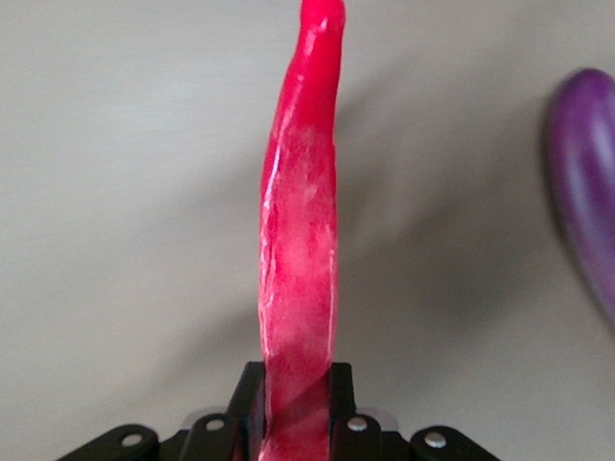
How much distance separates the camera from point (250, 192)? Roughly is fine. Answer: 22 centimeters
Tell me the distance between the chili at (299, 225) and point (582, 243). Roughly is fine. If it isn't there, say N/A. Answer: 15 centimeters
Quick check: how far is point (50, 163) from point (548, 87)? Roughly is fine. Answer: 24 centimeters
